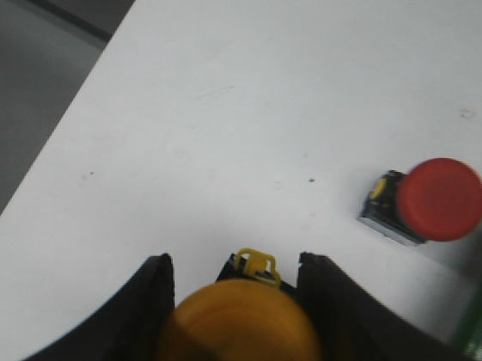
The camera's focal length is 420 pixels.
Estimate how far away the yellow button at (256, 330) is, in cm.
9.3
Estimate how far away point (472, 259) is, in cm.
25.7
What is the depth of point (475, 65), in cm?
27.4
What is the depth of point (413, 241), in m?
0.24
